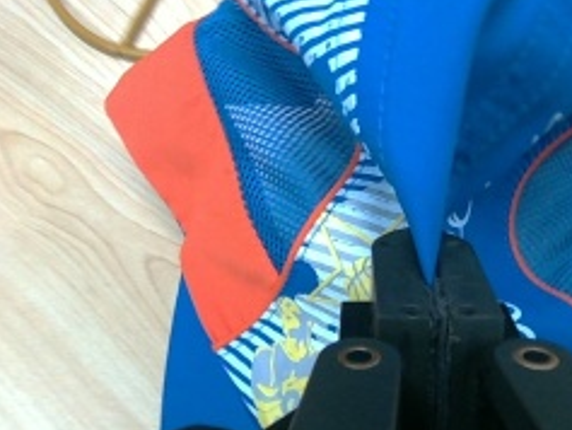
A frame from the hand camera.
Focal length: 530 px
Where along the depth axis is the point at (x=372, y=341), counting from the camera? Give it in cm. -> 7.3 cm
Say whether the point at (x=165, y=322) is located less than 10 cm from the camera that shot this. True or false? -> false
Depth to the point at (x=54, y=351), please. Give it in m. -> 0.228 m
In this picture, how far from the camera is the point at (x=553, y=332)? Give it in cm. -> 12.4 cm
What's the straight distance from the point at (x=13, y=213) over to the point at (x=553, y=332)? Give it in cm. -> 22.8 cm
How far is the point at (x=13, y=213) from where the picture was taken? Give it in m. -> 0.253 m
